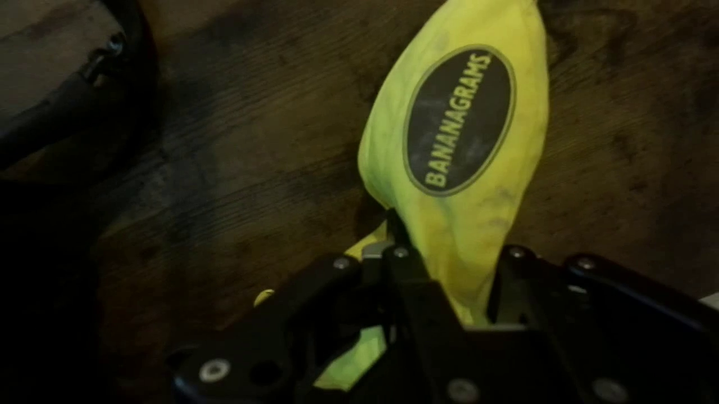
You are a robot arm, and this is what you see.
Is the dark label at x=463, y=100's width bigger than 2 cm?
a: Yes
b: No
-> a
how long is the thing, the dark label at x=463, y=100
a: 12.8 cm
b: 5.0 cm
c: 3.2 cm
d: 8.0 cm
-> b
How far off is the yellow pouch at x=453, y=138 from whoever took this picture?
a: 13.3 cm
b: 8.3 cm
c: 21.4 cm
-> a
how far between the yellow pouch at x=453, y=138 and the dark label at x=463, y=100
-> 1.3 cm
